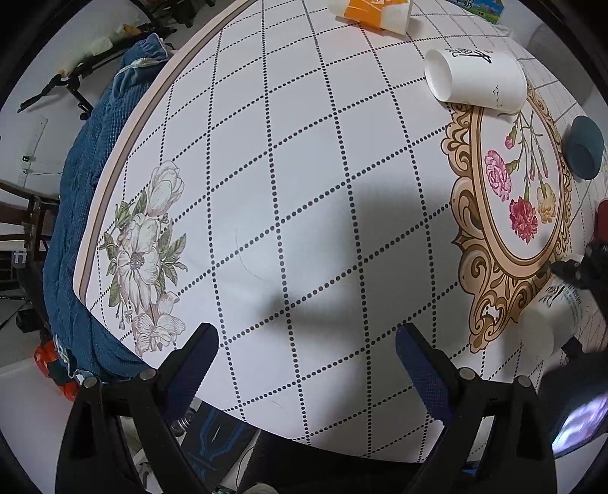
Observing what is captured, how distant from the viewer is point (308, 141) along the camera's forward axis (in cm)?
17.0

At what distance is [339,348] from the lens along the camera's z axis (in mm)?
168

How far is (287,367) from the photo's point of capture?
17.2cm

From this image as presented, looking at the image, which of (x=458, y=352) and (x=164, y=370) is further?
(x=458, y=352)

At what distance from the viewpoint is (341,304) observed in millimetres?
169

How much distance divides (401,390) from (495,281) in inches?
5.01

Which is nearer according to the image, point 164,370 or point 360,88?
point 164,370

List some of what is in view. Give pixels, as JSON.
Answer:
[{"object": "blue quilted cover", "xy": [77, 191]}, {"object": "teal bowl", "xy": [583, 151]}, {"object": "orange-and-white carton", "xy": [374, 13]}]

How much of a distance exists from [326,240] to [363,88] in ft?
0.47

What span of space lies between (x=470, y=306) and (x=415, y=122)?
16.5cm

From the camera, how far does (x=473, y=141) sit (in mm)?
155

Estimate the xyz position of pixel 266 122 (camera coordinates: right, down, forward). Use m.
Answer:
(-0.033, -0.116, 0.173)

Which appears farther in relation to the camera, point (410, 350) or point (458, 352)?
point (458, 352)

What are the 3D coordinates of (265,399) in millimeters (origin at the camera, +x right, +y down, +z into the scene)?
(-35, 123, 174)

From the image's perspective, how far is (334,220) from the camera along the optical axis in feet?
0.55

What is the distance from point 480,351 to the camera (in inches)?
6.14

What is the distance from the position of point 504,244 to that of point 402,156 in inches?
4.87

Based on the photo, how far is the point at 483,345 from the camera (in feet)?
0.51
